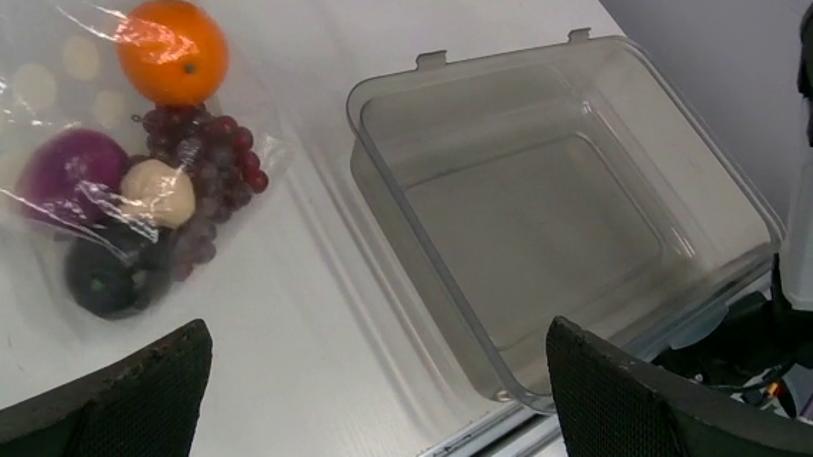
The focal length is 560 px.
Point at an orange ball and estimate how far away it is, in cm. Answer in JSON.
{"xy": [173, 52], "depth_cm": 37.9}
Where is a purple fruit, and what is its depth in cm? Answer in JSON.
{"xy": [72, 193], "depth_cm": 35.0}
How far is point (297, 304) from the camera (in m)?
0.455
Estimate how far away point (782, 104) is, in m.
0.742
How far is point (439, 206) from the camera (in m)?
0.552
